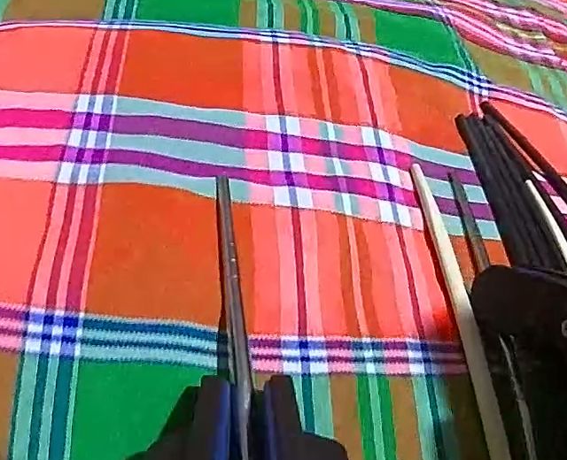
Find the depth of the point at 6,416. [cm]
10.5 cm.
Quick one: the point at 112,6 nearer the lens than the point at 454,329? (yes/no)
No.
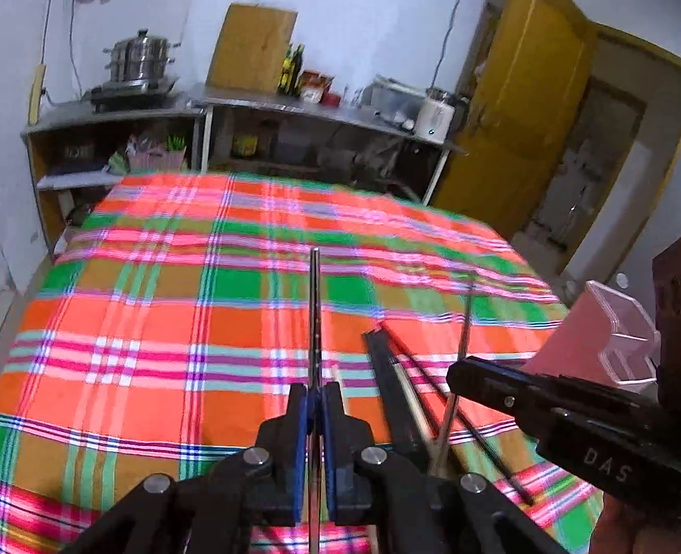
Find the depth of the point at 118,124. [cm]
91.4 cm.
Quick one: the point at 224,128 nearer the lens than the point at 347,465? (yes/no)
No.
